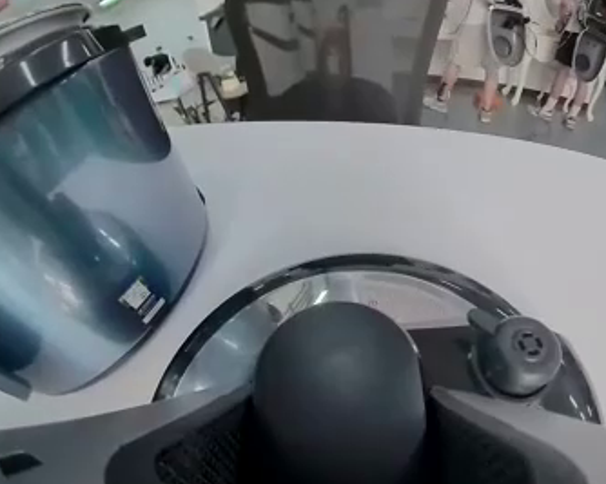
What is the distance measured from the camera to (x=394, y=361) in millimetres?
92

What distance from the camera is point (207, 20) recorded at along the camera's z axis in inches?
73.74

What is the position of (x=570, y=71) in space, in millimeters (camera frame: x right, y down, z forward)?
(2554, -1757, 1688)

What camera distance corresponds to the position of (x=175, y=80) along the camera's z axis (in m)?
2.142

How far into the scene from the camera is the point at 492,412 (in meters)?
0.063

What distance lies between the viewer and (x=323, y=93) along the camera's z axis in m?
0.620

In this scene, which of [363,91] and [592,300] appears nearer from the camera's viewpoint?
[592,300]

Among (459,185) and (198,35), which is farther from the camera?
(198,35)

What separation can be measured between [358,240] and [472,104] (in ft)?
9.641

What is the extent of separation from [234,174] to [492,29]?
336.2cm

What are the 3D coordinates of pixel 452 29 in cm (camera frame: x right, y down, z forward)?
(147.2, -225.5, 218.9)

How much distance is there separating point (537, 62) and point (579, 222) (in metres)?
3.407

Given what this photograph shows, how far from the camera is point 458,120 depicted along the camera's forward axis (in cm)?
205.7

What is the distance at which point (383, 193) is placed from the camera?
257 millimetres

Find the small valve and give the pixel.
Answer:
[518,352]

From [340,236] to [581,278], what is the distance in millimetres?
204

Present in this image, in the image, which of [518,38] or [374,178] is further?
[518,38]

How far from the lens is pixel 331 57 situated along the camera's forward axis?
56.7 cm
